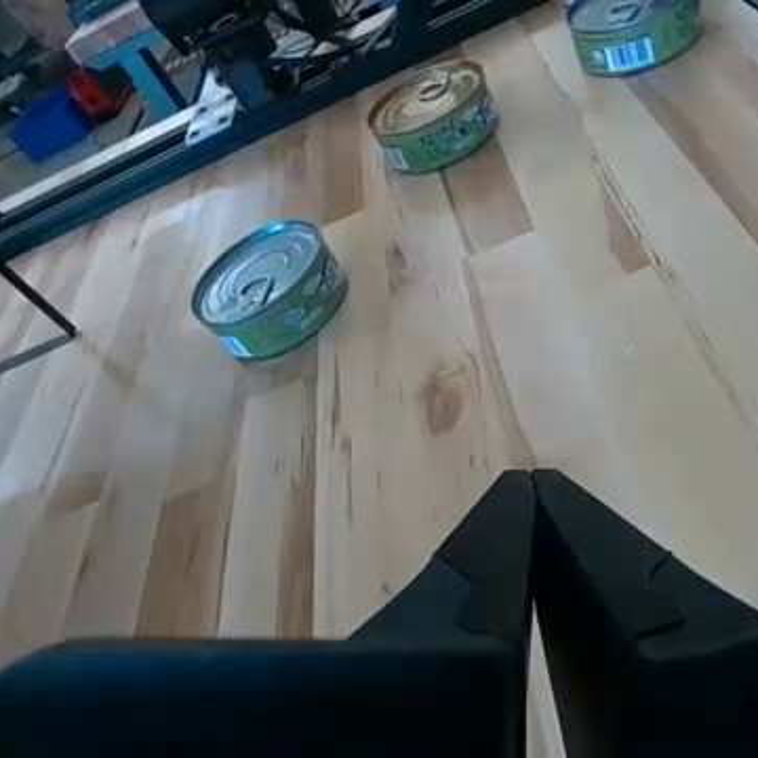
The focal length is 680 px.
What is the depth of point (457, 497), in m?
0.271
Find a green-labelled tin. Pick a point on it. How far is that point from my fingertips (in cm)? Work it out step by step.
Where the fingertips would meet: pixel (537, 504), depth ≈ 11.0 cm
Green-labelled tin: pixel (270, 291), depth ≈ 37.3 cm
Ahead = object depth − fingertip depth = 37.3 − 11.0 = 26.3 cm
Right of the fingertips ≈ -12.2 cm
Down from the fingertips ≈ -7.0 cm
Straight-line distance = √(ahead² + right² + down²) = √(26.3² + (-12.2)² + (-7.0)²) = 29.8 cm
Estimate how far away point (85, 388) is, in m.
0.441
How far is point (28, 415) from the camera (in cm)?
44.6
